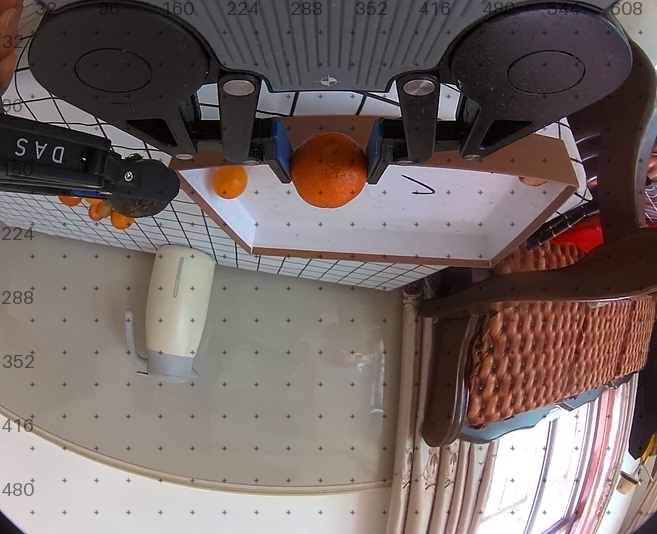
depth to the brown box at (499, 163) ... 18 cm
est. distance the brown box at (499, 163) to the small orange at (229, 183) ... 23 cm
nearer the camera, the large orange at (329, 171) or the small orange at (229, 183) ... The large orange
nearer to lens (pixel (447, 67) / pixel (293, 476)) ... Pixel (447, 67)
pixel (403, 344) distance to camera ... 74 cm
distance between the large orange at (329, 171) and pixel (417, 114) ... 6 cm
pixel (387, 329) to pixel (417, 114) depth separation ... 70 cm
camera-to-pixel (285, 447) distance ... 62 cm
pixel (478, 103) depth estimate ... 6 cm
